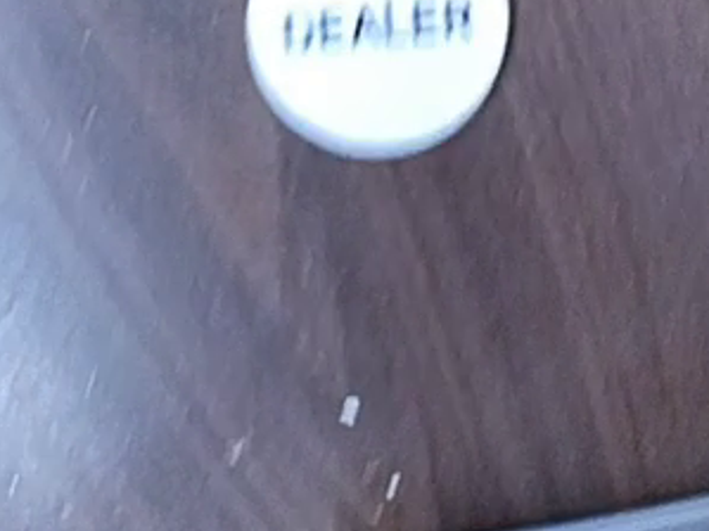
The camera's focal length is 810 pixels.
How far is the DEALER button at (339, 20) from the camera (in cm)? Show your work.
Actual size ≈ 5.0 cm
Edge pixels: (245, 20), (513, 20)
Apparent size = 513 − 245 = 268 px
Depth = focal length × actual size / apparent size = 810 × 5.0 / 268 = 15.1 cm
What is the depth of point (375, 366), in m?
0.161
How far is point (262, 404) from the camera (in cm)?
16.2
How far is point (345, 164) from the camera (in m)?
0.151
